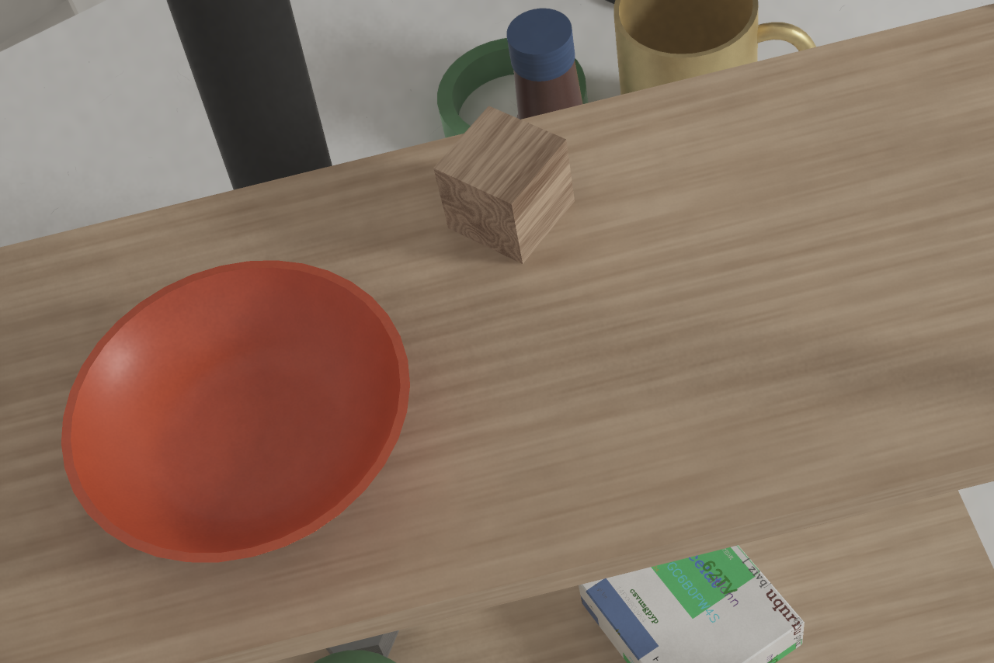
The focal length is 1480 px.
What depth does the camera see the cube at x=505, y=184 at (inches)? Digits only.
18.9
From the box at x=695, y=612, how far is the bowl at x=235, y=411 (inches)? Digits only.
12.3
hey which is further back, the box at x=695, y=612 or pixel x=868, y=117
box at x=695, y=612
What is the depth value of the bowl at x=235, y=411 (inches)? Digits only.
18.7
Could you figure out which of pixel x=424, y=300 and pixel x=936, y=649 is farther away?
pixel x=936, y=649
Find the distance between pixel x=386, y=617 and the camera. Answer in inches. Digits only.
17.1
